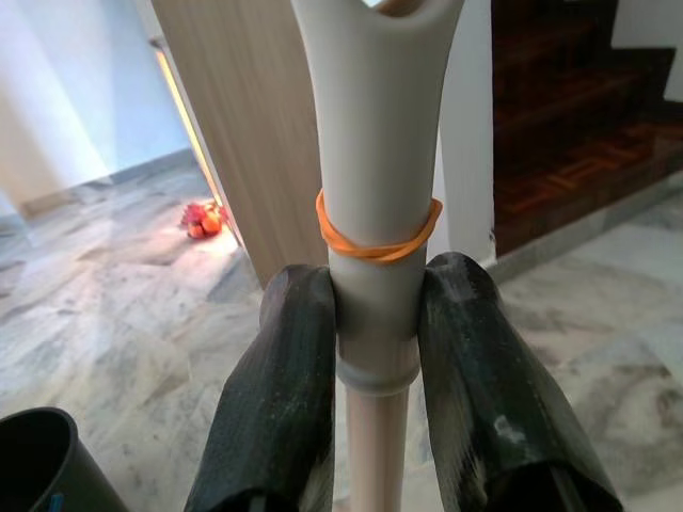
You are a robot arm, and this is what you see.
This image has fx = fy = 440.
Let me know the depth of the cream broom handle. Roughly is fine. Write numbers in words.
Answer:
Seven centimetres
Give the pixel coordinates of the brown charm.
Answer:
No brown charm in this image
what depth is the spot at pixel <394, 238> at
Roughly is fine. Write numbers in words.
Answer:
Eight centimetres
